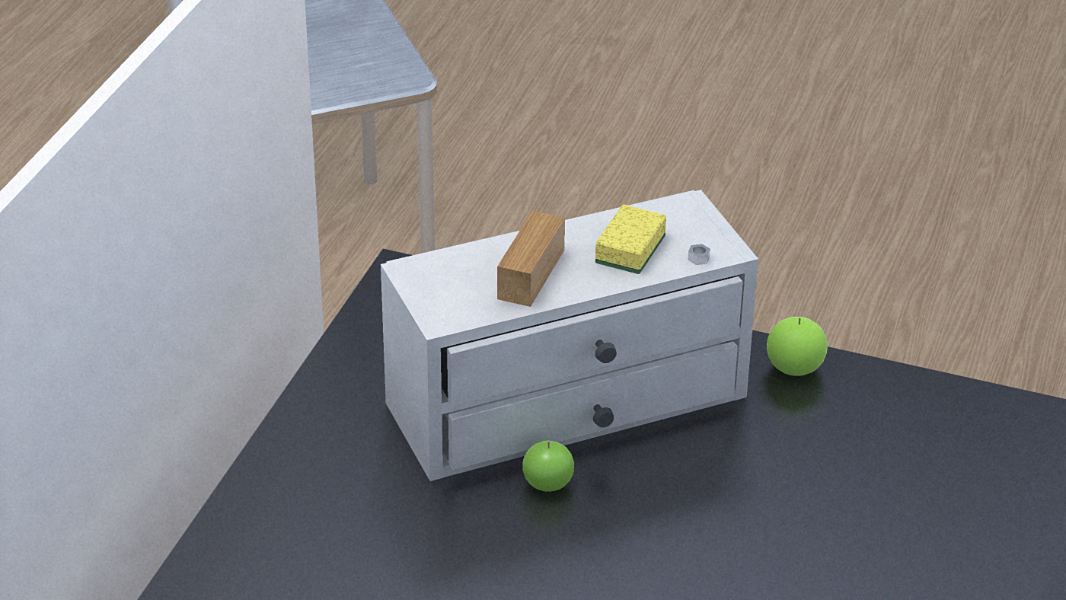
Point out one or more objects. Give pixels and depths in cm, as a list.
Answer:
- nut (699, 254): 296.5 cm
- block (531, 258): 289.0 cm

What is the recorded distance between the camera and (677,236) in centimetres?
302.0

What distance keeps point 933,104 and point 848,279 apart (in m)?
0.707

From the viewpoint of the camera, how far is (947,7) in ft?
18.078

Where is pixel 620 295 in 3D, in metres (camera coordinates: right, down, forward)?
(0.111, -0.005, 2.924)

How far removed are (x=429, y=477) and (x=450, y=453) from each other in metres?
0.045

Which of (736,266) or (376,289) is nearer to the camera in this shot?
(736,266)

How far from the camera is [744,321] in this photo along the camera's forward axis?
3.036m

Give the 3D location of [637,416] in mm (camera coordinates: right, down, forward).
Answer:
(137, 153, 3043)

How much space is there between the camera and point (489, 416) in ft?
9.637

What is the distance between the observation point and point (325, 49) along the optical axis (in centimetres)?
443.9

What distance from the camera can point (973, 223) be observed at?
4.799 metres

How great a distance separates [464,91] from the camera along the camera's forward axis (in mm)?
5188

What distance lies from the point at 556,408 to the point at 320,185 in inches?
78.97

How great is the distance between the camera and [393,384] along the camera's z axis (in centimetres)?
304.2

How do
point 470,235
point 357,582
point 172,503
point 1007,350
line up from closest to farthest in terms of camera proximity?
point 357,582, point 172,503, point 1007,350, point 470,235

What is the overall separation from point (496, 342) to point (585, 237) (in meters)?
0.228

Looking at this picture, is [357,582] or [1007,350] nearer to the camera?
[357,582]
